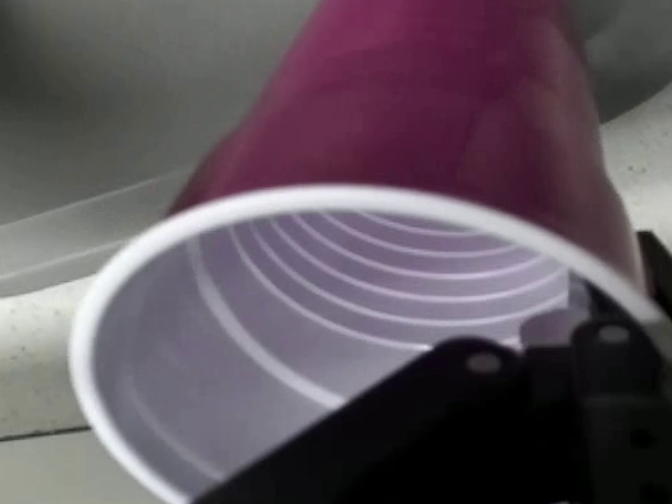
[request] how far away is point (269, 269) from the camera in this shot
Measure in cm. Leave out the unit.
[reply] 19.3
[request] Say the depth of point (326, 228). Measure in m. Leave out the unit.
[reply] 0.205
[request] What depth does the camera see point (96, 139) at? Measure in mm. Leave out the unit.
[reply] 303
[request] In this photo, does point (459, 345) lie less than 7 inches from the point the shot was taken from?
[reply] yes
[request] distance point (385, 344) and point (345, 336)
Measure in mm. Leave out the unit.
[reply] 9
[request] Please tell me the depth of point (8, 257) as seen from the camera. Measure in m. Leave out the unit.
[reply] 0.336
